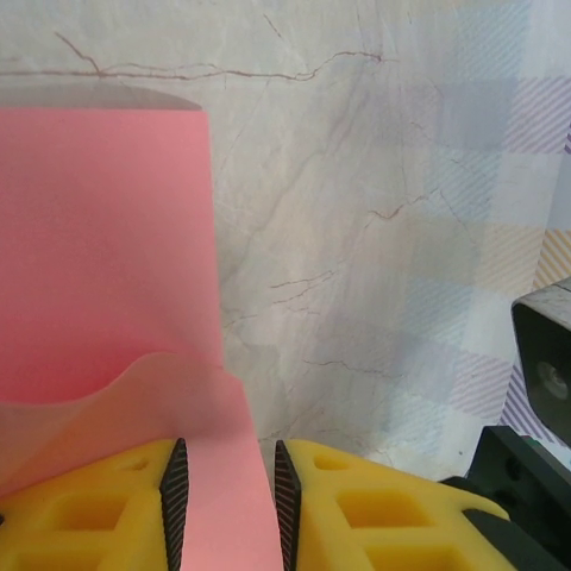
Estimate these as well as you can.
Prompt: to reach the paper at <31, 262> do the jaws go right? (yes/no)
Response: No

